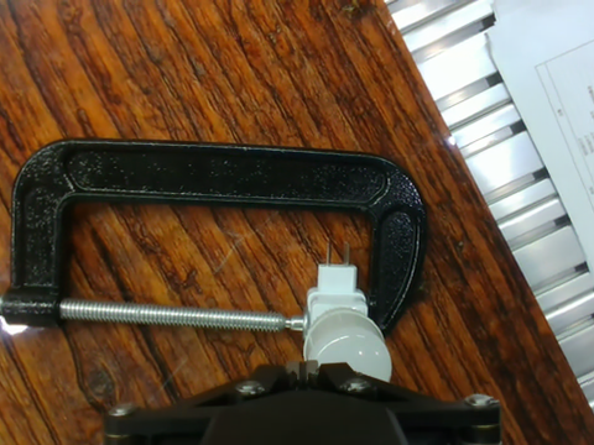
Give me the depth of the spot at (239, 199).
a) 16 in
b) 4 in
c) 8 in
a
How far from the camera would you say the spot at (249, 340) is?
a) 17 in
b) 31 in
a
what is distance of the spot at (155, 270) to the camera
a) 8 in
b) 16 in
b
